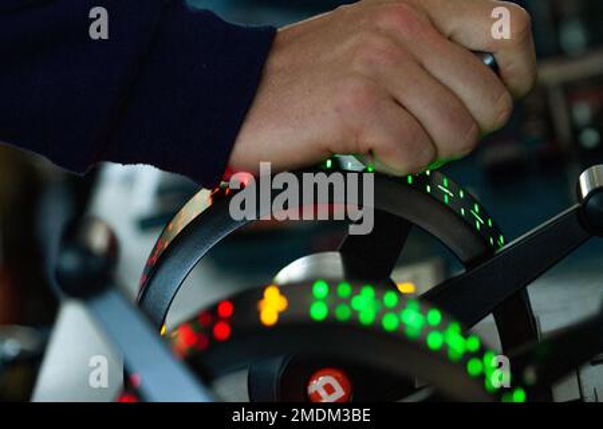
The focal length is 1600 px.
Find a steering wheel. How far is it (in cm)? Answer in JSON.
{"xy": [343, 341], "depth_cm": 51.1}
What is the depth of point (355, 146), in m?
0.699
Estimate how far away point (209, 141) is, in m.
0.723
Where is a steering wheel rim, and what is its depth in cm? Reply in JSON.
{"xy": [387, 201], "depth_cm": 68.7}
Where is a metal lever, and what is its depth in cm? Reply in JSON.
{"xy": [121, 315], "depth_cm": 50.5}
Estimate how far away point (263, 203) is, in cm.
67.3
